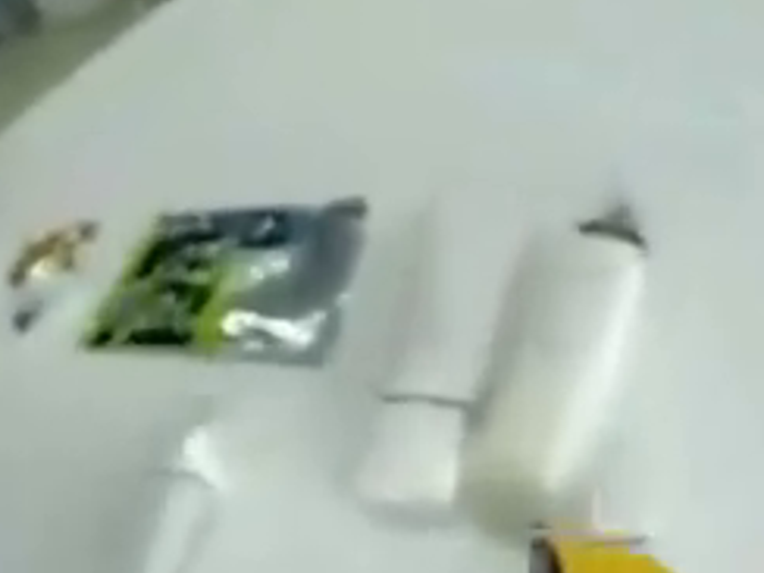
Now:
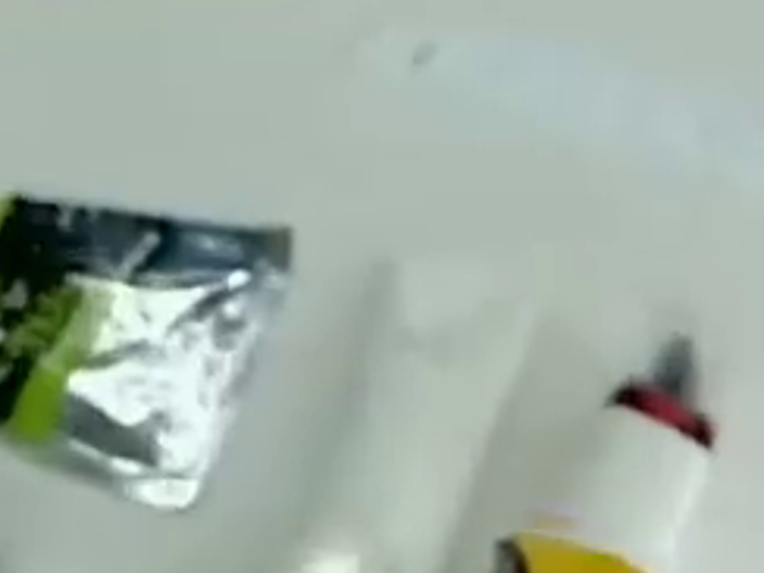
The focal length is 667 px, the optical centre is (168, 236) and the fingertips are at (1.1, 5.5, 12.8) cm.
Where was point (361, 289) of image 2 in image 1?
[416, 220]
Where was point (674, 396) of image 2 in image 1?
[616, 223]
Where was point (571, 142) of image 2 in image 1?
[546, 112]
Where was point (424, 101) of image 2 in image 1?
[443, 103]
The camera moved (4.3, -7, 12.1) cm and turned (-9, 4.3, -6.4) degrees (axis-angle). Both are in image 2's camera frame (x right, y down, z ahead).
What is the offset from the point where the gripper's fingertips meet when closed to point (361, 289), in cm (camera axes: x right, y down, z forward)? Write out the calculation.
Same point in image 1: (416, 220)
Lens distortion: small
Without the rotation = (416, 220) rotated by (9, -4.3, 6.4) degrees = (369, 141)
Disparity in y = 141 - 289 = -148 px
Pixels from centre = 141 - 236 = -95 px
Depth = (focal length * move down - pixels from centre * move ahead) / disparity = (667 * (-7) - (-95) * 12.1) / (-148) = (-4669 - (-1149.5)) / (-148) = -3519.5 / (-148) = 23.8 cm
Right of the camera ~ 7.1 cm
Down from the camera ~ 2.0 cm
From the fingertips = (right, down, depth) - fingertips = (7.1, 2.0, 23.8) - (1.1, 5.5, 12.8) = (6.0, -3.5, 11.0) cm
If I closed now, would that point be between the fingertips? no
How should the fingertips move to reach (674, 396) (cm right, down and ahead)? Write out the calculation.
Same point in image 1: (616, 223)
Lens distortion: too large to triangulate
Depth ~ 14.2 cm
Right of the camera ~ 14.1 cm
Down from the camera ~ 4.4 cm
From the fingertips = (right, down, depth) - fingertips = (14.1, 4.4, 14.2) - (1.1, 5.5, 12.8) = (13.0, -1.1, 1.4) cm
If I closed now, would that point be between the fingertips? no
